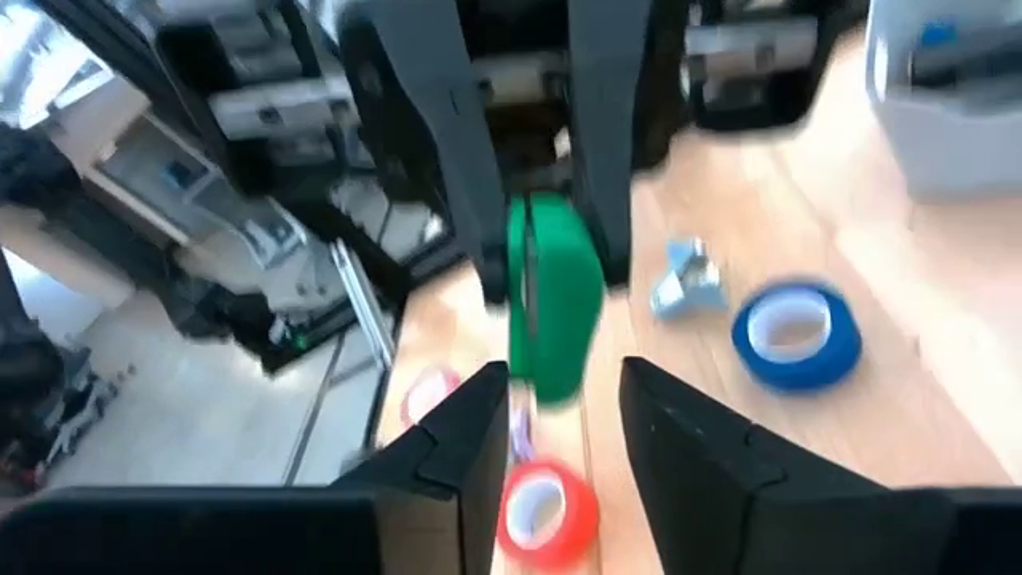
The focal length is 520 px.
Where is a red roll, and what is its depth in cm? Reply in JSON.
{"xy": [438, 382], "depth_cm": 45.3}
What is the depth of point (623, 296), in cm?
41.2
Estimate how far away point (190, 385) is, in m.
3.933
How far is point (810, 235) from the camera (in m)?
0.338
